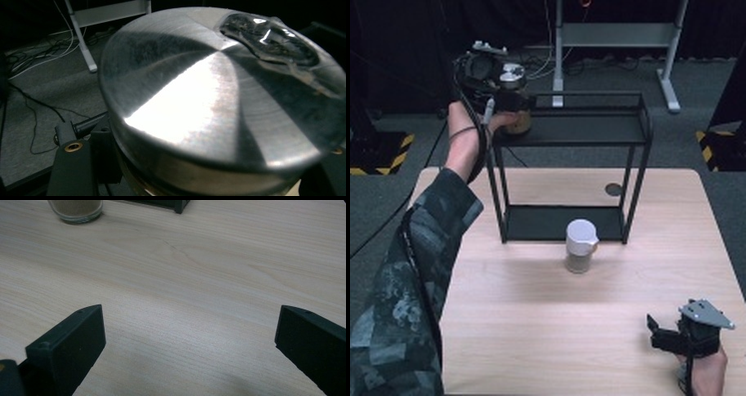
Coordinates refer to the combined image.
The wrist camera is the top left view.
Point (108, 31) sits 2.22m from the camera.
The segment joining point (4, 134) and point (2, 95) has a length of 0.39m.
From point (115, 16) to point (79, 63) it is 0.66m.
